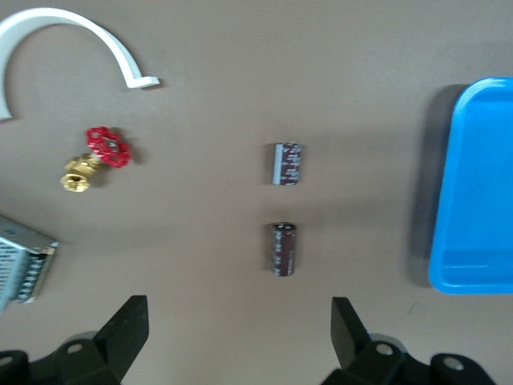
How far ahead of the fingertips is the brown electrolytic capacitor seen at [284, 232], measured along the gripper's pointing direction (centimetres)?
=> Around 20.9 centimetres
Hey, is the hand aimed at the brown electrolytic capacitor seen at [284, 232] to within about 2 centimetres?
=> Nope
